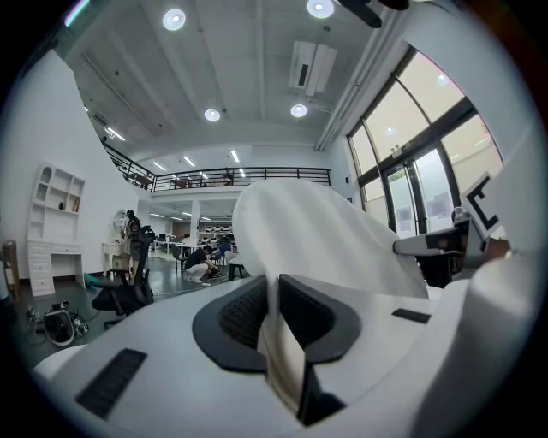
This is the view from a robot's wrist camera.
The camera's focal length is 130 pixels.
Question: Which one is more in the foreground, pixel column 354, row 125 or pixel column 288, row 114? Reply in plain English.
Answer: Of pixel column 354, row 125 and pixel column 288, row 114, nearest the camera position is pixel column 354, row 125.

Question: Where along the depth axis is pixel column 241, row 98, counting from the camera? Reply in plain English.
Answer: The camera is separated from pixel column 241, row 98 by 3.28 metres.

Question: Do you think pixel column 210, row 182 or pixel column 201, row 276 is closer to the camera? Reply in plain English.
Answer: Between pixel column 210, row 182 and pixel column 201, row 276, the one that comes first in depth is pixel column 201, row 276.

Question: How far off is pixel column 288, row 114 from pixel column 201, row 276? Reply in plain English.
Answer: A straight line from pixel column 201, row 276 to pixel column 288, row 114 would be 5.58 metres long.

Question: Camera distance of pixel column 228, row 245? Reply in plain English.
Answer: Pixel column 228, row 245 lies at roughly 3.80 metres from the camera.

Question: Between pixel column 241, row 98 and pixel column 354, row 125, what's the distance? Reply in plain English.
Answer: The 3D distance between pixel column 241, row 98 and pixel column 354, row 125 comes to 3.75 metres.

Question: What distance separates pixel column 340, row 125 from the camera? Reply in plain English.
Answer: Judging by eye, pixel column 340, row 125 is 3.42 metres from the camera.

